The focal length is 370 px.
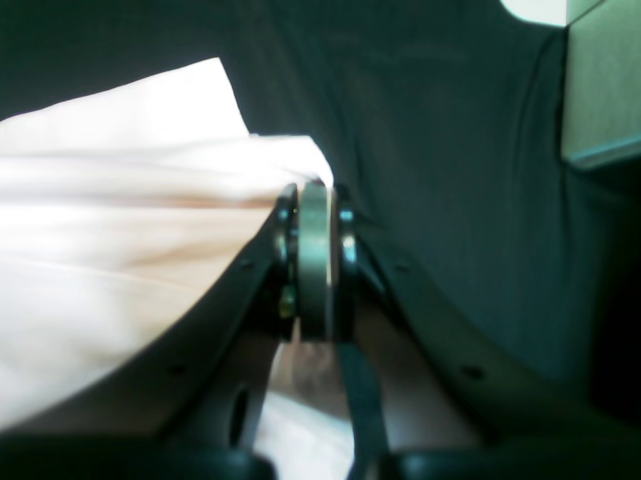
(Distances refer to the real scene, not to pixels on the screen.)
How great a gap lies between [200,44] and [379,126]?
0.131 meters

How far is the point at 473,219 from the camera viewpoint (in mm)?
267

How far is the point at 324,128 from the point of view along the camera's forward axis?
25.2 centimetres

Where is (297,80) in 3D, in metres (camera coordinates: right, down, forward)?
(-0.016, -0.109, 0.250)

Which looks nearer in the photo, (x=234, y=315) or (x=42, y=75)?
(x=234, y=315)

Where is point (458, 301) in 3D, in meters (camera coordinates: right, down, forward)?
(0.099, 0.044, 0.262)

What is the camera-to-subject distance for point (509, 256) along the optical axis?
10.63 inches

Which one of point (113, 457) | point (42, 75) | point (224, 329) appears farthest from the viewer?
point (42, 75)

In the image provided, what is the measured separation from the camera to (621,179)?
0.291m

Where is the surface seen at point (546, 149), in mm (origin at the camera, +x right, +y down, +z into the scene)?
(175, -70, 280)

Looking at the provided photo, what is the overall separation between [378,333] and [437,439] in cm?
2.6

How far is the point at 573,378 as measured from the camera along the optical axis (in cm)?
27.3

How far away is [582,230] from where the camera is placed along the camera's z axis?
11.10 inches

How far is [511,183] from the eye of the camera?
27.4cm

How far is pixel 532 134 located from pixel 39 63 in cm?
34.1

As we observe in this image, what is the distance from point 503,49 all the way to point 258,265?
29.1 cm

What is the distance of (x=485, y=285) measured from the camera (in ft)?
0.871

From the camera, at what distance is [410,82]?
10.39 inches

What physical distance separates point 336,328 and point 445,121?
21.9 centimetres

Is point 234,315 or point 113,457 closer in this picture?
point 113,457

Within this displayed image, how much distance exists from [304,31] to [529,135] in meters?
0.185

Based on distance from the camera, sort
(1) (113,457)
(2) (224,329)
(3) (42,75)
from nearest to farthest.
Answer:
(1) (113,457), (2) (224,329), (3) (42,75)

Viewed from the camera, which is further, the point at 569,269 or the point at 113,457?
the point at 569,269
